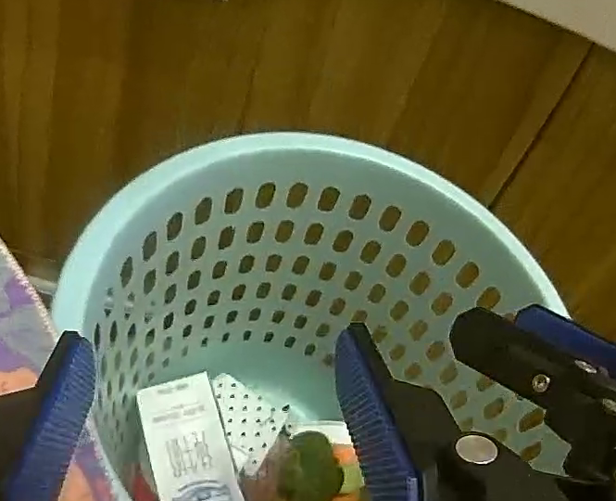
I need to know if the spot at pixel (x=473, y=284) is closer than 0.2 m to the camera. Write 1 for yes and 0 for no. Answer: 0
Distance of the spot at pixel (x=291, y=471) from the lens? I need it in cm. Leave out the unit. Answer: 40
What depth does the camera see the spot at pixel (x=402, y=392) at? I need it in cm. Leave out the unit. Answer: 10
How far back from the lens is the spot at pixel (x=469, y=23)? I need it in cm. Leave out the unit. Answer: 31
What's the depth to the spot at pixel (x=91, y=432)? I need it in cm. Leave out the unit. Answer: 16
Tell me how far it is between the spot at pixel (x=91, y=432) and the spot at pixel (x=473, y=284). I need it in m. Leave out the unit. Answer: 0.25
